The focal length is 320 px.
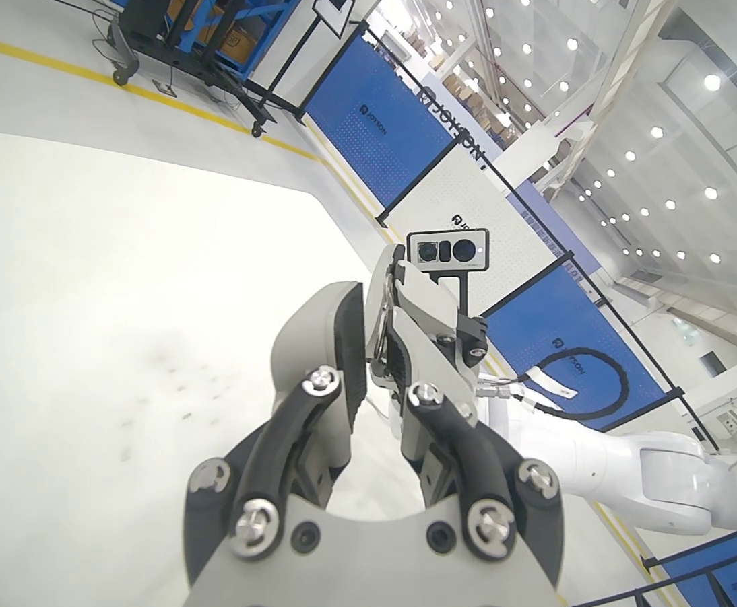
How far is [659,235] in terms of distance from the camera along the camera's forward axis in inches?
212.63

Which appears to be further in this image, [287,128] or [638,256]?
[638,256]

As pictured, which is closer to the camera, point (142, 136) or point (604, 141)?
point (142, 136)

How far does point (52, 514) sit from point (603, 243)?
25.519ft

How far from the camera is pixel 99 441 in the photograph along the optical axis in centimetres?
21.3

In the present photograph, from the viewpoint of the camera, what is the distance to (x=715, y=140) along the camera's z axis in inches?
137.36

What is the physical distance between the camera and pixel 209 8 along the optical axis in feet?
6.881

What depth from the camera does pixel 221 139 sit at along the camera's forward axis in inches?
81.36

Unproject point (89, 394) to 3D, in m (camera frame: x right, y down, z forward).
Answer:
(-0.200, 0.065, 0.225)

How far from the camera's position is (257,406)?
318 mm

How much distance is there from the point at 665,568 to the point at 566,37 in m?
6.647

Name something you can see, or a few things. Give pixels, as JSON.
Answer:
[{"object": "wire ring", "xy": [380, 325]}]

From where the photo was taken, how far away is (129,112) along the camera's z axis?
61.48 inches

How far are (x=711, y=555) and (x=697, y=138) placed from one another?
15.787ft

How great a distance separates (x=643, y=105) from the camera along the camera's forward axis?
13.330 feet

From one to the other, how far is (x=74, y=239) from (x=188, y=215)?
14.1cm

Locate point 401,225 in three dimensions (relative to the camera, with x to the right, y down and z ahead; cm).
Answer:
(33.4, -79.8, 329.8)

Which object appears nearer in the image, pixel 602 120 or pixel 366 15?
pixel 366 15
